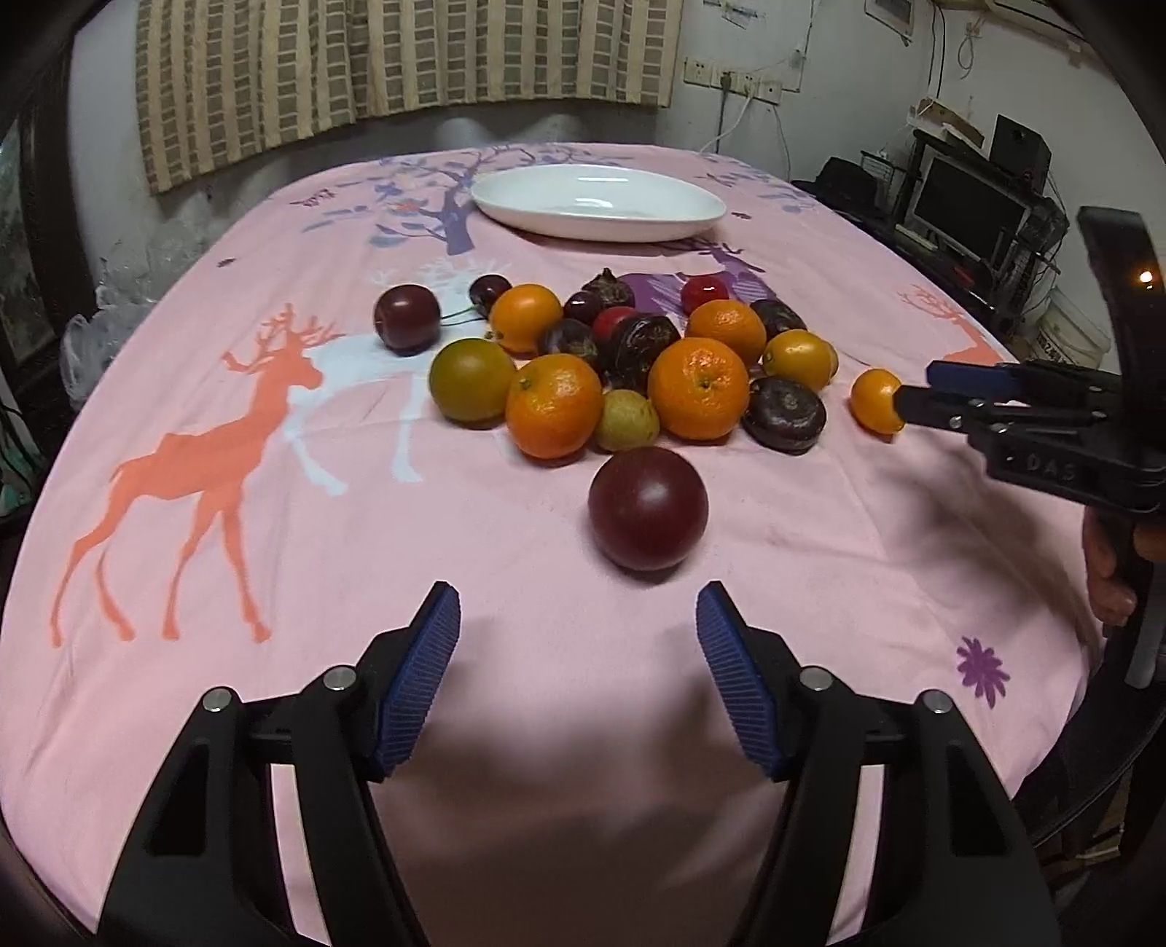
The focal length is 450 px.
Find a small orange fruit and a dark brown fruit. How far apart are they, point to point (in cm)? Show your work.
Small orange fruit: at (698, 382), depth ≈ 17.5 cm
Dark brown fruit: at (649, 497), depth ≈ 13.8 cm
Offset in the image plane ≈ 5.2 cm
Depth offset = 17.5 - 13.8 = 3.7 cm
Distance = √(offset in the image plane² + depth offset²) = √(5.2² + 3.7²) = 6.4 cm
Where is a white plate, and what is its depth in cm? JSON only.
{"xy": [576, 202], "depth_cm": 42.1}
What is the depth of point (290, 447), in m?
0.184
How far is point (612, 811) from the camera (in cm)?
10.1
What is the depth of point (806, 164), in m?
1.087
